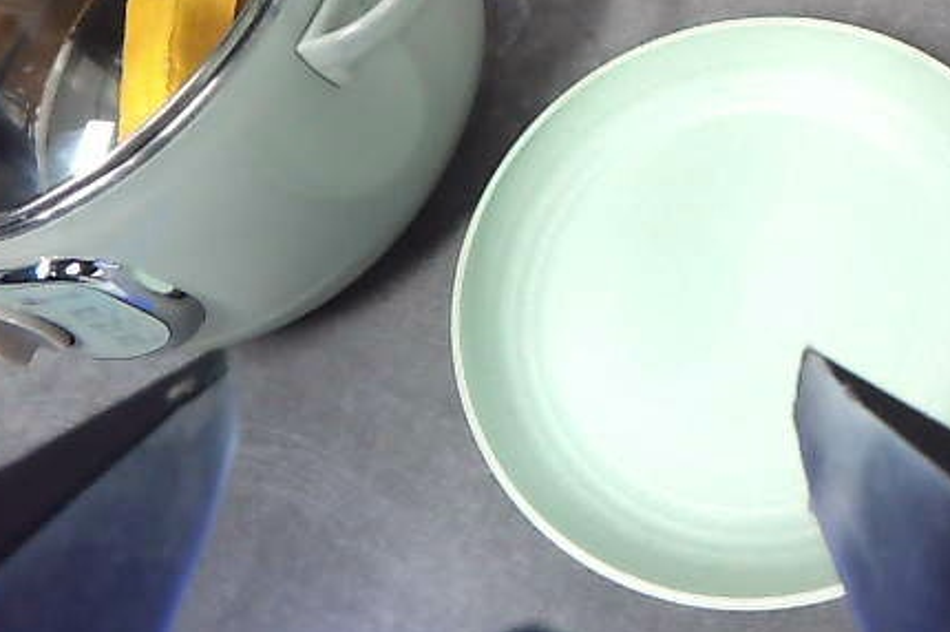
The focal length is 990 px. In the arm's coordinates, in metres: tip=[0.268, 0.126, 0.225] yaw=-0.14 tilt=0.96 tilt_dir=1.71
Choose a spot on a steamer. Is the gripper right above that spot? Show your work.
Steamer: at (268, 164)
Going straight down, the gripper lands at: (747, 595)
Gap right in the image ≈ -0.128 m
Gap up in the image ≈ 0.124 m
Image right, in the arm's axes = (cos(yaw), sin(yaw)) = (cos(-0.14), sin(-0.14)) = (0.990, -0.140)
Image up, in the arm's axes = (-sin(yaw), cos(yaw)) = (0.140, 0.990)
Move = gap right × image right + gap up × image up = -0.128 × (0.990, -0.140) + 0.124 × (0.140, 0.990) = (-0.109, 0.141) m
New position = tip + move = (0.268, 0.126) + (-0.109, 0.141) = (0.159, 0.267) m
Distance to move = √((-0.109)² + 0.141²) = 0.178 m
Lined up (within 0.02 m)? 0.178 ≥ 0.02, so no
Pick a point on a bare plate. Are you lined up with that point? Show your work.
Bare plate: at (763, 297)
Going straight down, the gripper lands at: (747, 595)
Gap right in the image ≈ 0.014 m
Gap up in the image ≈ 0.096 m
Image right, in the arm's axes = (cos(yaw), sin(yaw)) = (cos(-0.14), sin(-0.14)) = (0.990, -0.140)
Image up, in the arm's axes = (-sin(yaw), cos(yaw)) = (0.140, 0.990)
Move = gap right × image right + gap up × image up = 0.014 × (0.990, -0.140) + 0.096 × (0.140, 0.990) = (0.027, 0.093) m
New position = tip + move = (0.268, 0.126) + (0.027, 0.093) = (0.295, 0.219) m
Distance to move = √(0.027² + 0.093²) = 0.097 m
Lined up (within 0.02 m)? 0.097 ≥ 0.02, so no
